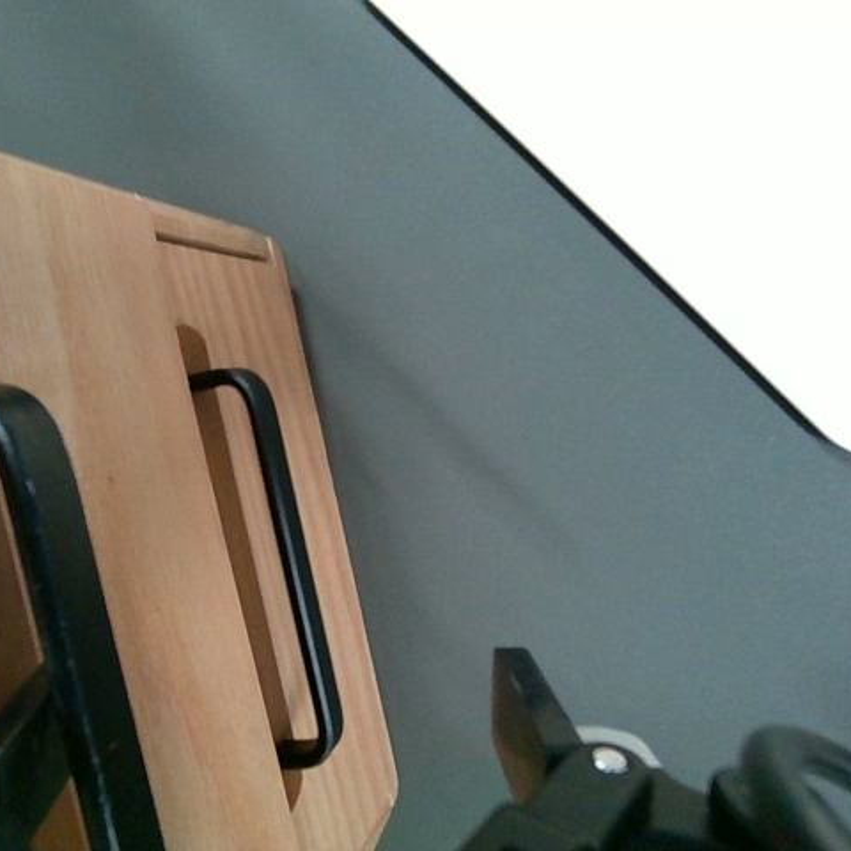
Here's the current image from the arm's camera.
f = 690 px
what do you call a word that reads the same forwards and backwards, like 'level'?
It's called a palindrome.
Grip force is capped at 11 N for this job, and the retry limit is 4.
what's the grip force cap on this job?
The grip force is capped at 11 N.
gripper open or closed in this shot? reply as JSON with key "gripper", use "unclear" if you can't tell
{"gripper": "unclear"}
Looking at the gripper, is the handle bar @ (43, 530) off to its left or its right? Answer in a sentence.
To center on the handle bar @ (43, 530), the arm must translate left.
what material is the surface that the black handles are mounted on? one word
Wood
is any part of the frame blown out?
Yes, the top right corner is overexposed to plain white.
